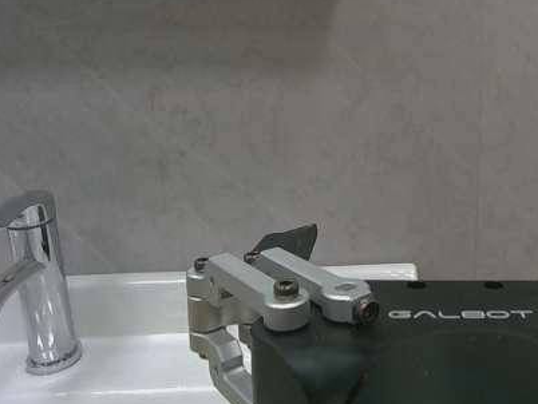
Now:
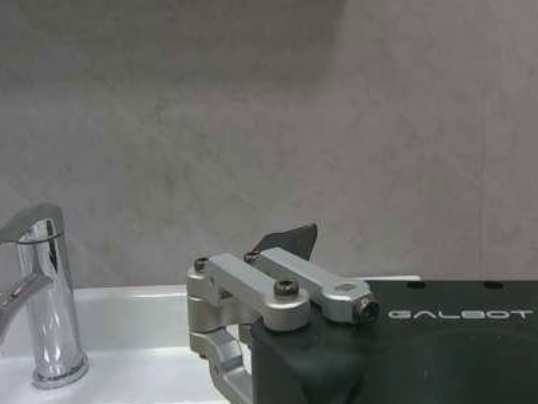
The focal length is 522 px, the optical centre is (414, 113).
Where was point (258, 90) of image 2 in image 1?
[252, 76]
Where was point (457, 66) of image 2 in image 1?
[453, 52]
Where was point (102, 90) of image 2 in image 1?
[94, 76]
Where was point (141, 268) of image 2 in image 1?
[135, 255]
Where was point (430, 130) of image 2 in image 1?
[425, 117]
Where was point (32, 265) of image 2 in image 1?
[24, 251]
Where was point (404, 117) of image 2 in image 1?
[400, 104]
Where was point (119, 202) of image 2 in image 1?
[113, 189]
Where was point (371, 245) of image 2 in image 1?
[366, 233]
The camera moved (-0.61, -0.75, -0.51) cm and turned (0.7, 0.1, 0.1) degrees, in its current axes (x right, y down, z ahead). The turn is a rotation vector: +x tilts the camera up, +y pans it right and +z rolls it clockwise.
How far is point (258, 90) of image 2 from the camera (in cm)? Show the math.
Same point in image 1: (252, 76)
Lens distortion: small
With the camera's turn undone = (252, 76) rotated by (-0.7, -0.1, -0.1) degrees = (251, 83)
Shift in x = 251 - 258 = -7 px, too small to triangulate
Depth by eye: about 60.8 cm
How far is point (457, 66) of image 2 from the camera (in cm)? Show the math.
Same point in image 1: (453, 52)
Lens distortion: small
With the camera's turn undone = (453, 52) rotated by (-0.7, -0.1, -0.1) degrees = (452, 58)
Shift in y = 58 - 66 = -8 px, too small to triangulate
Depth by eye: about 63.3 cm
